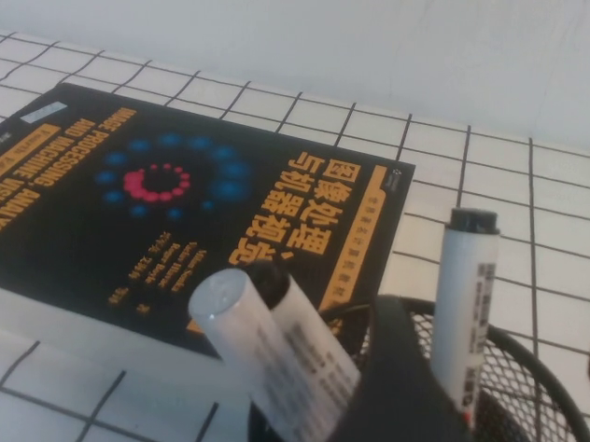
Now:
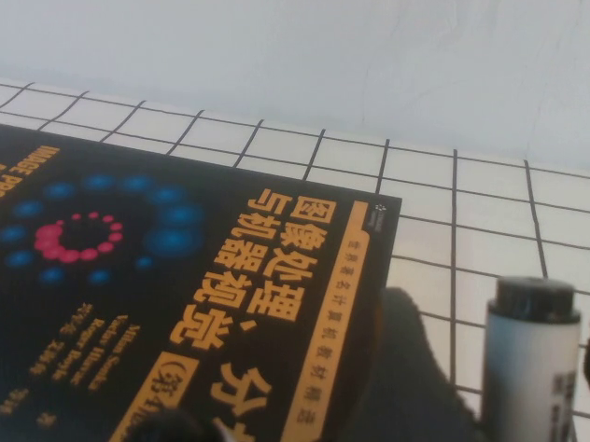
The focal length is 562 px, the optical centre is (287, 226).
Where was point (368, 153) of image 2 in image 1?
[392, 126]
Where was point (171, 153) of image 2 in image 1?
[223, 118]
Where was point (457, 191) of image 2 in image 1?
[467, 162]
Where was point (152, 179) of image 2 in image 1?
[212, 140]
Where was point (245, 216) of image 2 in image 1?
[286, 173]
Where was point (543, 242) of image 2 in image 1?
[535, 209]
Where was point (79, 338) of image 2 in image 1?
[163, 255]
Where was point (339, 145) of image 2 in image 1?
[367, 117]
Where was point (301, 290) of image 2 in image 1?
[328, 232]
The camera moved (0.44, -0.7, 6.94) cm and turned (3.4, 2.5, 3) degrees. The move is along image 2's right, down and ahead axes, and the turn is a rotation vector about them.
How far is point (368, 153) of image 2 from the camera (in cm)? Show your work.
Match in image 1: (392, 126)
Lens distortion: small
Without the rotation = (392, 126) rotated by (-3.4, -2.5, -3) degrees = (362, 156)
Parallax in x = 362 - 368 = -6 px, too small to triangulate
Depth by eye ≈ 40.8 cm
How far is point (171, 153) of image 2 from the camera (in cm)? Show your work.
Match in image 1: (223, 118)
Lens distortion: small
Without the rotation = (223, 118) rotated by (-3.4, -2.5, -3) degrees = (194, 156)
Parallax in x = 194 - 171 = 23 px
Pixels from centre = 194 - 287 = -93 px
Depth = (focal length · move right - pixels from centre · move ahead) / parallax = (562 · 0.44 - (-93) · 6.94) / 23 = (247.28 - (-645.42)) / 23 = 892.7 / 23 = 38.8 cm
